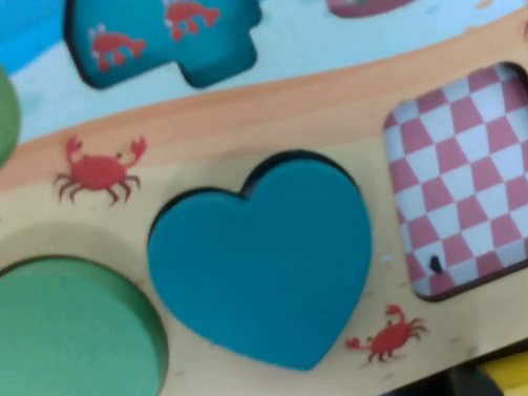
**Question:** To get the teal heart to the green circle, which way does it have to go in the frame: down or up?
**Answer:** down

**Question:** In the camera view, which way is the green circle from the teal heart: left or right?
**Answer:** left

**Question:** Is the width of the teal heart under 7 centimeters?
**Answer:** yes

